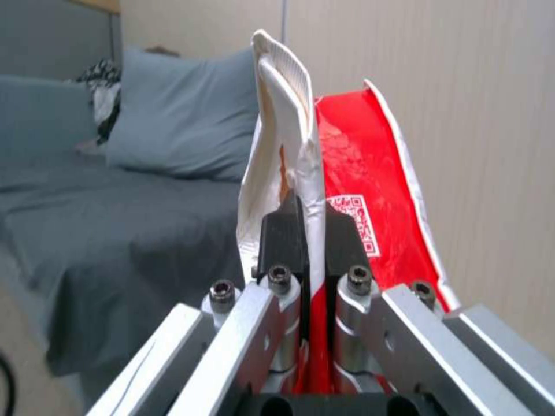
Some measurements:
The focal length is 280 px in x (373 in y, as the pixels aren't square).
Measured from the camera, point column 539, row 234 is 702 mm away.
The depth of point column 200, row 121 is 1063 mm.
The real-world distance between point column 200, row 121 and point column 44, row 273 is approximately 693 mm.
